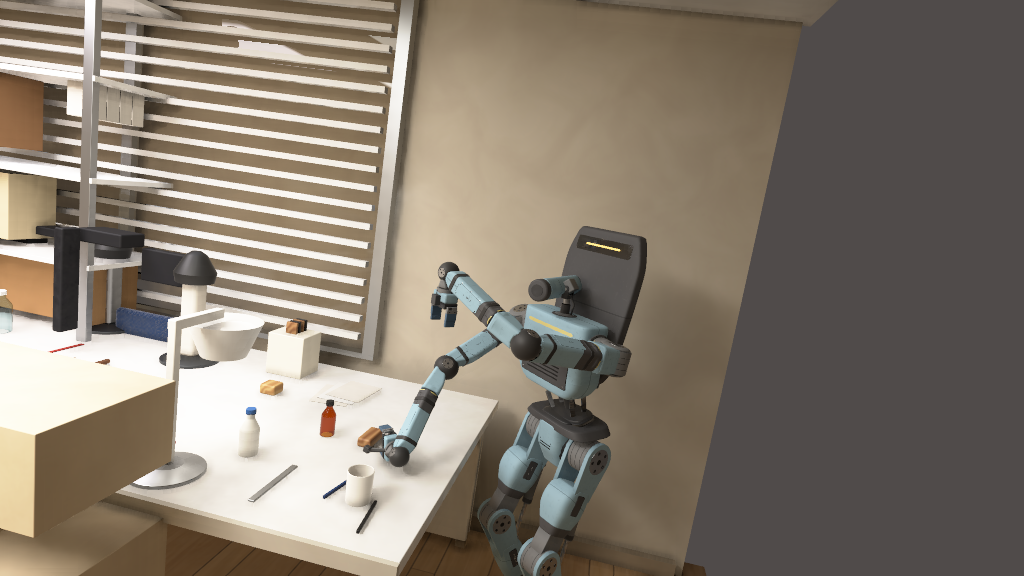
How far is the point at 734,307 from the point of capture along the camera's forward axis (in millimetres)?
2907

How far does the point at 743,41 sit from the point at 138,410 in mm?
2909

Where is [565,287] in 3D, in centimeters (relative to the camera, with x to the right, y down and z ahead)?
(21.1, -0.2, 221.7)

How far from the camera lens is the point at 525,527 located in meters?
3.23

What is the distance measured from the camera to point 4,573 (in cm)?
142.6

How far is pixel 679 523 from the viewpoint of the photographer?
10.199 ft

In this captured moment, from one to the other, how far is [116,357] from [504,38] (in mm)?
2564

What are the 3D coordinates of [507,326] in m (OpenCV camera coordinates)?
(-0.014, 0.123, 1.790)

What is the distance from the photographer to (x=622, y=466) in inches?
122.97

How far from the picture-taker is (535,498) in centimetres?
324.0

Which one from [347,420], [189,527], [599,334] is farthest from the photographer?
[347,420]

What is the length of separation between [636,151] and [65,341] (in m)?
3.14

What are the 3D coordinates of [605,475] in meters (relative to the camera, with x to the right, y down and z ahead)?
(0.525, 1.052, 3.148)

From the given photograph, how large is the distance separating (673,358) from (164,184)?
10.084 feet

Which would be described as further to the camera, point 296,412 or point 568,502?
point 296,412

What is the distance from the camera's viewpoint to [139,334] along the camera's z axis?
3180 millimetres

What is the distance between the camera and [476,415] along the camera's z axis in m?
2.79

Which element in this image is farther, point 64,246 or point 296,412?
point 64,246

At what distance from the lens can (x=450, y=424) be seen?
8.655ft

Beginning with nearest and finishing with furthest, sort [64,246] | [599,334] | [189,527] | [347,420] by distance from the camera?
[189,527] < [599,334] < [347,420] < [64,246]

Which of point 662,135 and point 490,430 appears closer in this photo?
point 662,135

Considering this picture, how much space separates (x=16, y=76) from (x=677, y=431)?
13.348ft

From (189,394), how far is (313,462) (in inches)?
33.16
